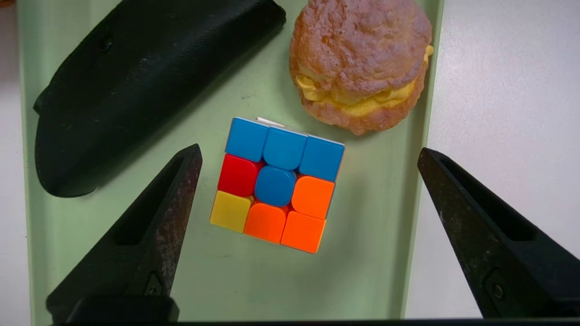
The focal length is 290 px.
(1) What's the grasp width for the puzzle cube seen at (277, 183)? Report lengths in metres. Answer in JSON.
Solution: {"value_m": 0.055}
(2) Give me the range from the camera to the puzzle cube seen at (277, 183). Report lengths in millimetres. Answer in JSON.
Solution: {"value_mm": 141}
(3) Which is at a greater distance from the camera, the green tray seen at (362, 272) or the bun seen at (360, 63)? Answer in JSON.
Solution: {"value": "green tray"}
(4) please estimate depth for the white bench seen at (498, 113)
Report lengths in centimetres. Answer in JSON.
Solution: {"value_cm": 17.7}
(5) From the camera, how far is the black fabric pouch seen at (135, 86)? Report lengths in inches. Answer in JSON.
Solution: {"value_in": 6.3}
